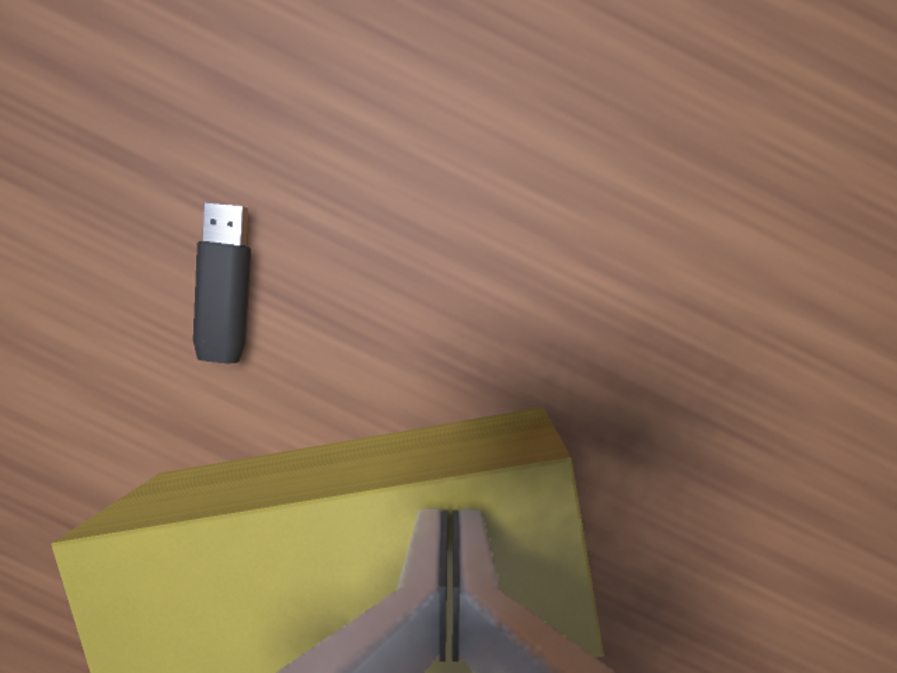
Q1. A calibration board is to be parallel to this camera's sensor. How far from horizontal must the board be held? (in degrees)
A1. 8

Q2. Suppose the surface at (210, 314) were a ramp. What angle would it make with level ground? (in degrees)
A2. 0

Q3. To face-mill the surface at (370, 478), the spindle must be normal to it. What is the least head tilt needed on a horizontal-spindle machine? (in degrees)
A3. 0

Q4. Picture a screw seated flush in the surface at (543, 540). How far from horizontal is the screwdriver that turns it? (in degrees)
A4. 90

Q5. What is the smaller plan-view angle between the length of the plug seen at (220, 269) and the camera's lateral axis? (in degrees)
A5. 84

